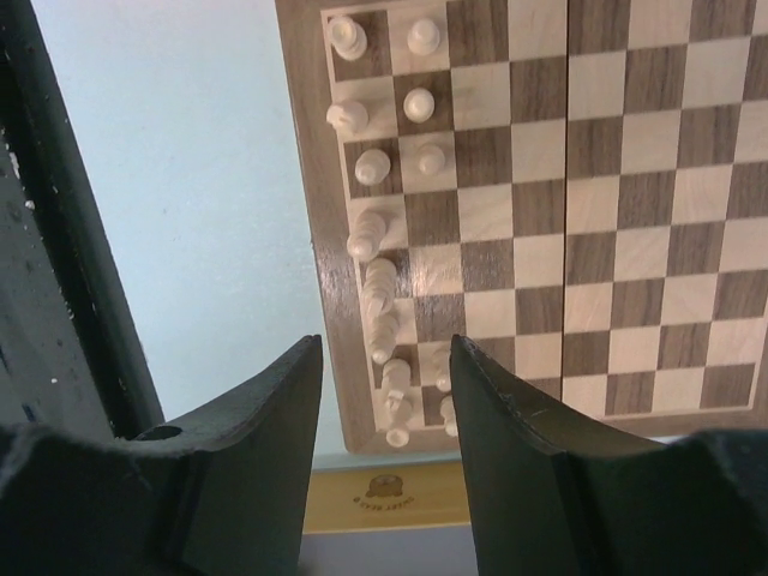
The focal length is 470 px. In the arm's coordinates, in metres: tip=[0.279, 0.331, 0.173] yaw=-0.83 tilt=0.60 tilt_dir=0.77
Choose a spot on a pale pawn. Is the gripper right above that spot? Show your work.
Pale pawn: pixel (366, 240)
Going straight down, the gripper lands at: (393, 255)
Offset right in the image: about -0.012 m
Offset up in the image: about 0.018 m
Image right, in the arm's axes = (cos(yaw), sin(yaw)) = (cos(-0.83), sin(-0.83)) = (0.675, -0.738)
Image up, in the arm's axes = (-sin(yaw), cos(yaw)) = (0.738, 0.675)
Move = offset right * image right + offset up * image up = -0.012 * (0.675, -0.738) + 0.018 * (0.738, 0.675) = (0.005, 0.021) m
Target = tip + move = (0.279, 0.331) + (0.005, 0.021) = (0.284, 0.352) m
Length of the move = sqrt(0.005^2 + 0.021^2) = 0.022 m
Lined up (within 0.02 m)? 0.022 >= 0.02, so no
